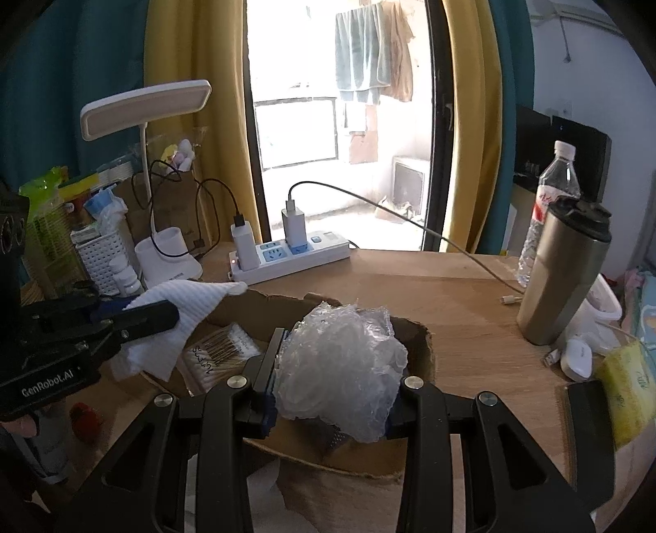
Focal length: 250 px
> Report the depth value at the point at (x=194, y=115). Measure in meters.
About 0.431 m
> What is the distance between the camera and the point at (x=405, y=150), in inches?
About 58.8 in
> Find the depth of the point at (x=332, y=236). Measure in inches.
About 16.6 in
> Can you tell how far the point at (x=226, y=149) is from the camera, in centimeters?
About 45.1 cm
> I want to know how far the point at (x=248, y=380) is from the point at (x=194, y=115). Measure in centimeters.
About 57.6 cm
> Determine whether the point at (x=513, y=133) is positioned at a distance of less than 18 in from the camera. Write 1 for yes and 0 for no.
0
